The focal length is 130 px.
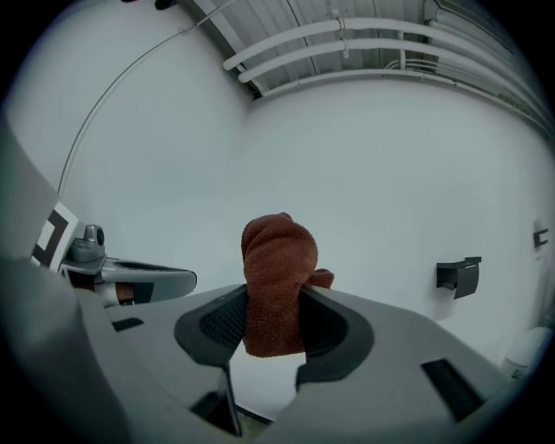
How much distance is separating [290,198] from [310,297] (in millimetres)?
557

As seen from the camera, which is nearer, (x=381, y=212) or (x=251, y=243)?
(x=251, y=243)

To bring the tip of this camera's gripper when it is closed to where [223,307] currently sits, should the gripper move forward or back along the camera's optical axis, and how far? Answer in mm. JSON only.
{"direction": "back", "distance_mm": 41}

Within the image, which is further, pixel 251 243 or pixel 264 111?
pixel 264 111

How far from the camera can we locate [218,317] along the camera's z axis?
0.200 feet

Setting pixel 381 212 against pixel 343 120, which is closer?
pixel 381 212

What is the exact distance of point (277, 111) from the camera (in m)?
0.869

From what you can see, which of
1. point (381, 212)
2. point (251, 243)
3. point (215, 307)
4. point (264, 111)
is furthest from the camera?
point (264, 111)

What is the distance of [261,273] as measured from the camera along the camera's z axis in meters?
0.090

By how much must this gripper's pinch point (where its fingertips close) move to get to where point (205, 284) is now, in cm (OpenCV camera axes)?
(-37.6, 28.5, 50.0)

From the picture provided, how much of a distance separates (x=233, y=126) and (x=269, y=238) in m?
1.086

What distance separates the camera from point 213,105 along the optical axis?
2.105 feet

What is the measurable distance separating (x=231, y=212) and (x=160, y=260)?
0.437m

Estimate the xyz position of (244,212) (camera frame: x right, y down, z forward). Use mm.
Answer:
(-185, -42, 703)

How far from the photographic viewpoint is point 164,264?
0.427 metres

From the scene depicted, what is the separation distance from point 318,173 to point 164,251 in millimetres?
766

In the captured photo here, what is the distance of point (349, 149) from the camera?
55.4cm

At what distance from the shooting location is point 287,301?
8.6 centimetres

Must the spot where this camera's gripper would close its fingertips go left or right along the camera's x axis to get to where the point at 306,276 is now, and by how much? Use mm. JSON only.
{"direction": "right", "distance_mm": 30}

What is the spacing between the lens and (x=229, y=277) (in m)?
0.637

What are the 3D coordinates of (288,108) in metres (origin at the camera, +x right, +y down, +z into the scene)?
(0.080, -0.866, 0.832)

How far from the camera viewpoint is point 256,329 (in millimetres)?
82

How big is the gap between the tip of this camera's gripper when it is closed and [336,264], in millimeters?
436

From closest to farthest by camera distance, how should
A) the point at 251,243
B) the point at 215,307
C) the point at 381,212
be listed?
the point at 215,307, the point at 251,243, the point at 381,212

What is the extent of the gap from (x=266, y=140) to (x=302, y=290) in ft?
3.043

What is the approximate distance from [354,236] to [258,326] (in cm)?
48.8

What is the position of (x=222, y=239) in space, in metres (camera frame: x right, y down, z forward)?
(-0.321, 0.111, 0.721)
